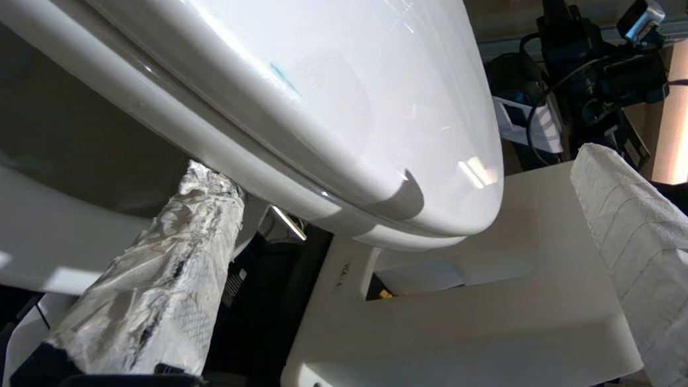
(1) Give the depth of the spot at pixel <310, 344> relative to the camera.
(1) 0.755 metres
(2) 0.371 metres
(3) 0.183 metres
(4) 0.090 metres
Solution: (2) 0.371 metres
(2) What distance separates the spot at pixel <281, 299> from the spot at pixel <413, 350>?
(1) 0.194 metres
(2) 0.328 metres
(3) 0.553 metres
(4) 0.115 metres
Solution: (1) 0.194 metres
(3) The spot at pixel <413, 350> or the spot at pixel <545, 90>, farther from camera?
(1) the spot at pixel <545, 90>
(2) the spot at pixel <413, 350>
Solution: (1) the spot at pixel <545, 90>
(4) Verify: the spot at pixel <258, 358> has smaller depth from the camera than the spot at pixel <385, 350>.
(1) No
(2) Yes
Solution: (1) No
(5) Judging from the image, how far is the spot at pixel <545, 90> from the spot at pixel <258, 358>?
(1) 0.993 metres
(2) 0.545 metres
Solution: (2) 0.545 metres
